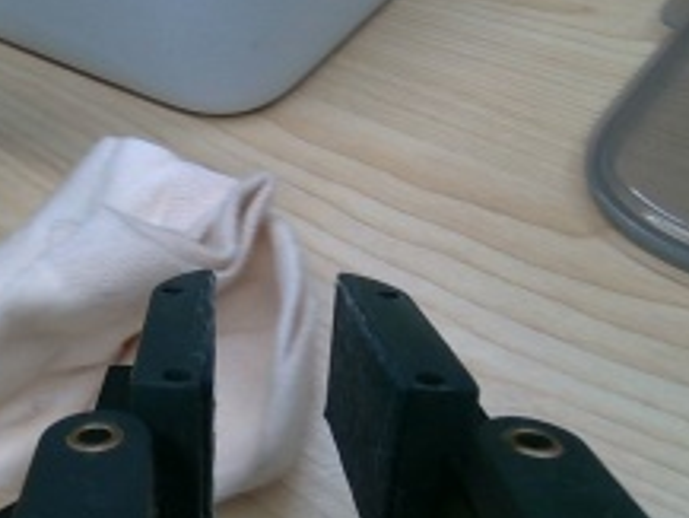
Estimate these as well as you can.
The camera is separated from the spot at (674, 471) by 15.5 centimeters.
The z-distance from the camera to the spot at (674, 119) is 22.7 centimeters.
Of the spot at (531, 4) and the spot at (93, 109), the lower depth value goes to the spot at (93, 109).
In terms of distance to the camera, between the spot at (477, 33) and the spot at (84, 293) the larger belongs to the spot at (477, 33).
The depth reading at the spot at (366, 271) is 18.8 centimeters.
